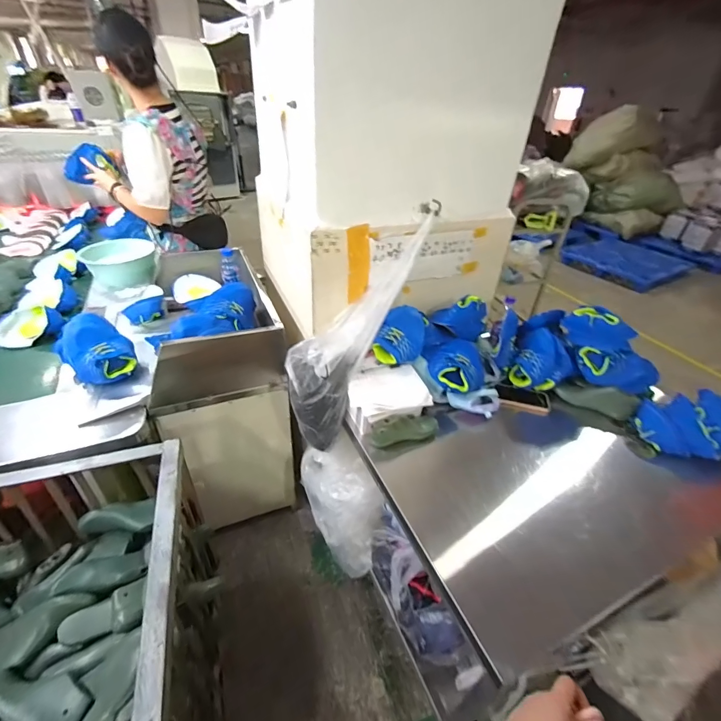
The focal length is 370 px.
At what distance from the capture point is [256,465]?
1.41m

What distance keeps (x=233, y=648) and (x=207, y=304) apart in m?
1.16

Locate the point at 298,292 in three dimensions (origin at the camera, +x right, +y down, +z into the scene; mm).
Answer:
(-182, -202, 1108)

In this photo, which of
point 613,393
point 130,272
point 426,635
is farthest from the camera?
point 130,272

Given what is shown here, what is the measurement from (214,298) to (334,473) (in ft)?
2.34

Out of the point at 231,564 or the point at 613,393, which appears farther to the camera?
the point at 231,564

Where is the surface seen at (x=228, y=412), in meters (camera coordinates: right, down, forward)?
(-0.424, 0.166, 1.197)

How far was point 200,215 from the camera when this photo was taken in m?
1.65

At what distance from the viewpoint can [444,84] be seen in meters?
0.93

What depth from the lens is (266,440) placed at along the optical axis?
133.9cm

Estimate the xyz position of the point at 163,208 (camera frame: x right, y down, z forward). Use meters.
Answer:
(-0.736, -0.568, 1.396)

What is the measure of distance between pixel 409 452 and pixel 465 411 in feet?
0.69

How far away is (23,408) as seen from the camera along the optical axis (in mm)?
1056

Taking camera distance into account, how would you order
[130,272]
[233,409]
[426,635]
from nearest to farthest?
[426,635], [233,409], [130,272]

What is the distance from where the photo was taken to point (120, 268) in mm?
1795

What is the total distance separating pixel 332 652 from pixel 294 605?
0.663 feet

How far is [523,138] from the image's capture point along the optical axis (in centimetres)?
102.0

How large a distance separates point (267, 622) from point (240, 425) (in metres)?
0.72

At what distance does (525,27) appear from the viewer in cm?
90.9

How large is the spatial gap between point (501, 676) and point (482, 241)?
102.6 centimetres

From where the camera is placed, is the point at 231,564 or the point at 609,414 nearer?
the point at 609,414

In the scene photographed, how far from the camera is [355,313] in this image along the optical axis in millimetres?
986
